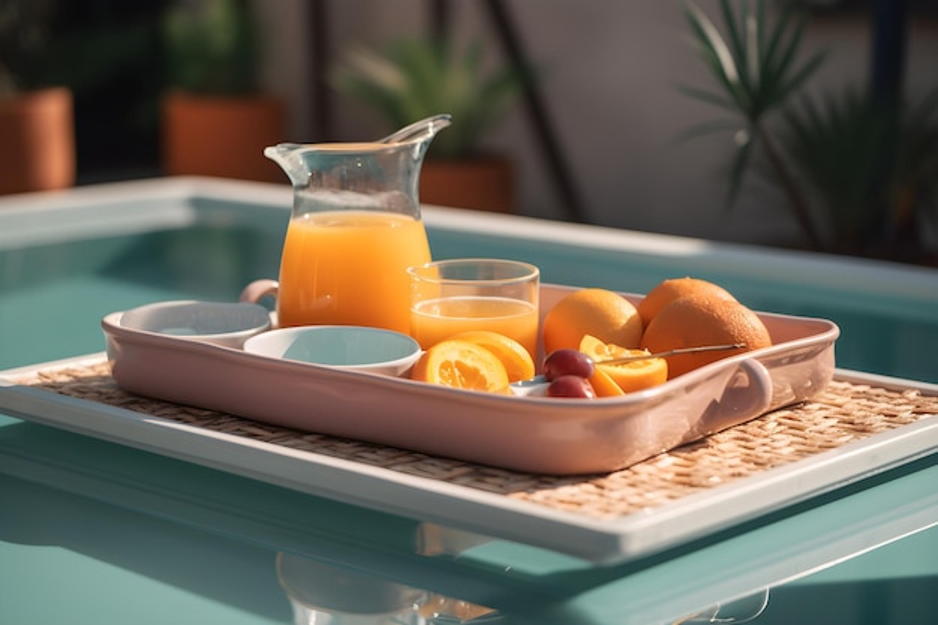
the glass pitcher - width (m) ... 0.09
larger item between the citrus fruit at (703, 330) and the pink tray at (480, 411) ... pink tray
the small white bowl at (340, 348) actual length (m) ... 0.11
the small white bowl at (340, 348) camera depth (m) ... 1.53
the drinking glass major axis length (m) ... 0.08
